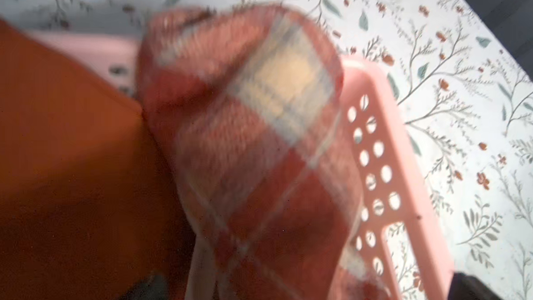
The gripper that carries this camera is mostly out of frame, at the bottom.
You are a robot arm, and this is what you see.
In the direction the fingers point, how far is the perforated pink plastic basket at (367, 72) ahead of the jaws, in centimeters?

11.6 centimeters

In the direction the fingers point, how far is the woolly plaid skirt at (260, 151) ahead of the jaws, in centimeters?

3.5 centimeters

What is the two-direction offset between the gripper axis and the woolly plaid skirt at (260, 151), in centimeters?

left: 1.6 centimeters, up: 2.7 centimeters

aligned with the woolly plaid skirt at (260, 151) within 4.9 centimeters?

yep

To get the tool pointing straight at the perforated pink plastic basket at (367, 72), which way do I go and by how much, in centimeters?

right: 4.0 centimeters, up: 3.0 centimeters

